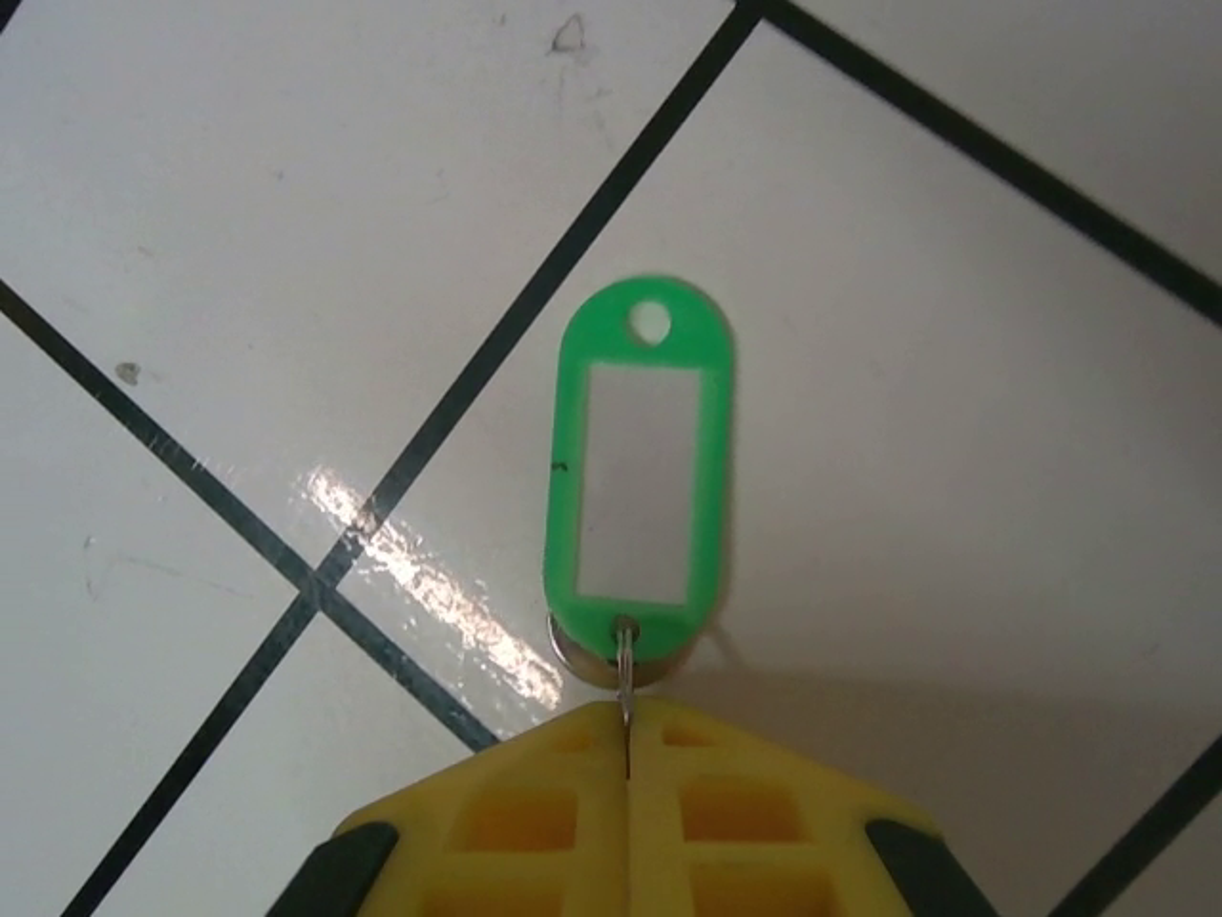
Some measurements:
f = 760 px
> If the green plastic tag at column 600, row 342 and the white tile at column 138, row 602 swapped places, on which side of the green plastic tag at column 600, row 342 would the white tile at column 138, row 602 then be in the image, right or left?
right
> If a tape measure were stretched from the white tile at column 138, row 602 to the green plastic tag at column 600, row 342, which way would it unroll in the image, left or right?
right
